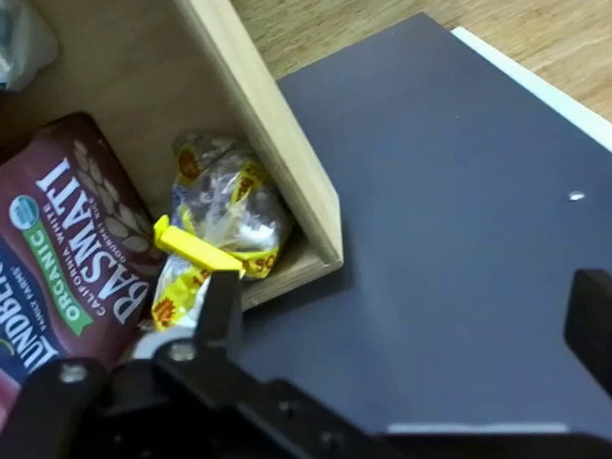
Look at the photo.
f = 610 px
**The point at (x=334, y=106) farther than the point at (x=372, y=324) by? [cm]**
44.5

**The point at (x=563, y=76) farther than the point at (x=96, y=36) by? [cm]**
87.9

**The point at (x=257, y=16) farther than the point at (x=58, y=77) by? [cm]**
80.9

**Estimate the true distance between the point at (x=334, y=106) and the point at (x=11, y=423). [cm]**
73.4

**What's the depth to the point at (x=11, y=423)? [cm]**
9.3

**If you measured straight from the point at (x=257, y=16) to the point at (x=563, y=76) with a ruler, what would you get? [cm]**
64.2

